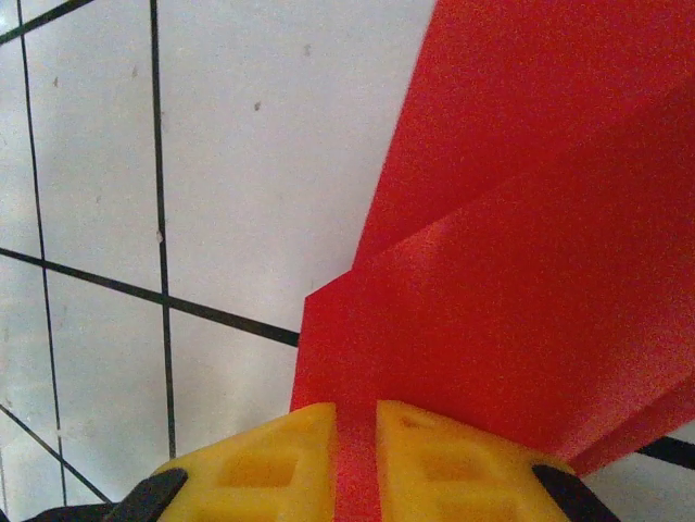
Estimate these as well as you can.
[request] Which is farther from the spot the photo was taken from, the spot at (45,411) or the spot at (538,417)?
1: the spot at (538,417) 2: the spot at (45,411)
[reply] 2
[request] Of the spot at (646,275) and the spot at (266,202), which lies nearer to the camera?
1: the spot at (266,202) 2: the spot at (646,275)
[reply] 2
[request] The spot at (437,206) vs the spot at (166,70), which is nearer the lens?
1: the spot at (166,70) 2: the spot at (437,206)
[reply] 2
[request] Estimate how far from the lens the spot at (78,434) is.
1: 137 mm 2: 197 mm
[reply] 2
